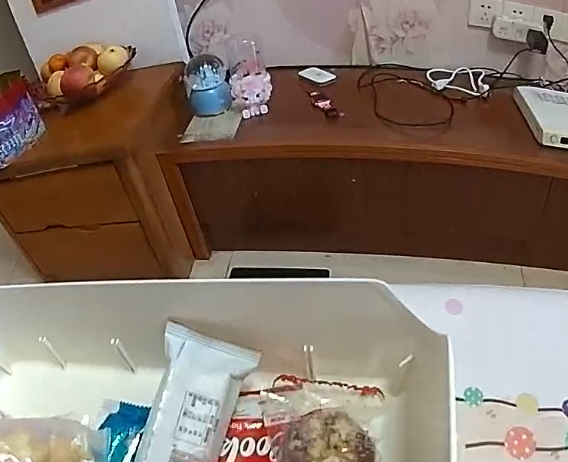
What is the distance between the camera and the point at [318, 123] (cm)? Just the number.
105.3
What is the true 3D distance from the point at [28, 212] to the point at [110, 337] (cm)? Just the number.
95.9
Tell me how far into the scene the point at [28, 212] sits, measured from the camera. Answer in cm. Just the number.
105.8
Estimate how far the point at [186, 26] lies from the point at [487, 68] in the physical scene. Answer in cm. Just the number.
82.1
